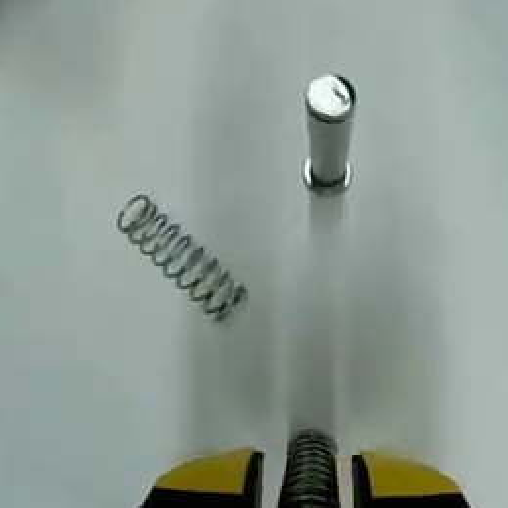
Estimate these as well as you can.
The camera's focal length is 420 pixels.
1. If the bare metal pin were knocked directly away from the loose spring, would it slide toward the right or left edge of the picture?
right
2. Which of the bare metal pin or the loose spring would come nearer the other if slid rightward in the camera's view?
the loose spring
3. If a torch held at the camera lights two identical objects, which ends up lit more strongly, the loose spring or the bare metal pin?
the bare metal pin
